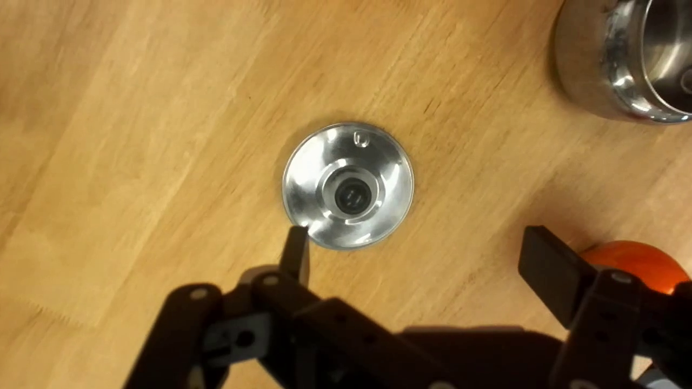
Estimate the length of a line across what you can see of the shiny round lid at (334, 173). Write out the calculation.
True size ≈ 9.3 cm
Endpoints: (300, 144), (396, 226)
Size in the image = sqrt((396 - 300)^2 + (226 - 144)^2) = 126 px
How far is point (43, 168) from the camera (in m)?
0.261
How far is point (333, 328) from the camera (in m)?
0.087
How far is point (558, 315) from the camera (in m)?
0.135
